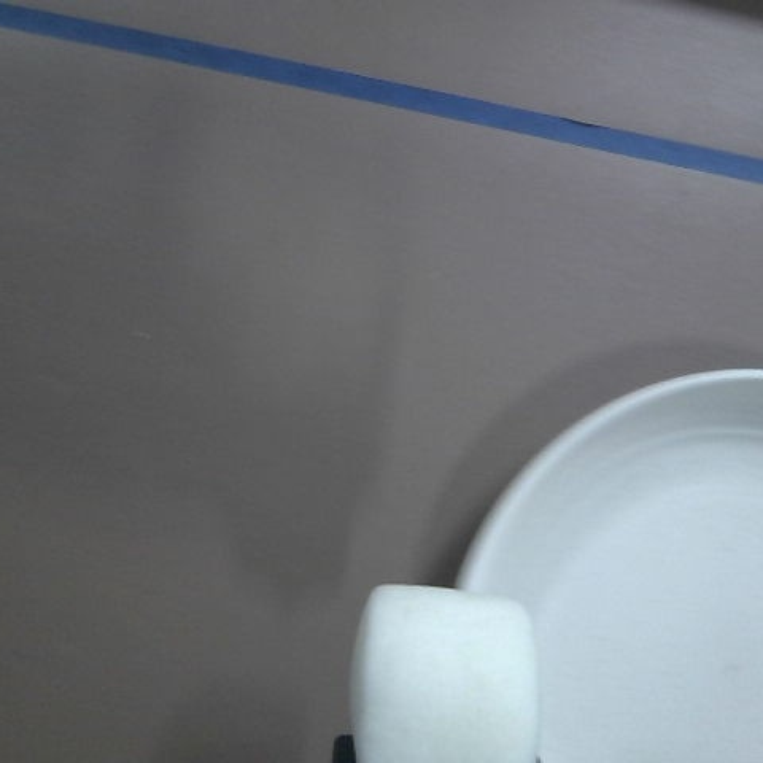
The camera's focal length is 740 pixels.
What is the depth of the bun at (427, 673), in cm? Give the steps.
Physical size ≈ 3.5 cm
Edge pixels: (352, 673), (536, 673)
Apparent size = 536 − 352 = 184 px
Depth = focal length × physical size / apparent size = 740 × 3.5 / 184 = 14.1 cm
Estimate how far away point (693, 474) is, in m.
0.262
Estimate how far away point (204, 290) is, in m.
0.273
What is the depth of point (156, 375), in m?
0.269
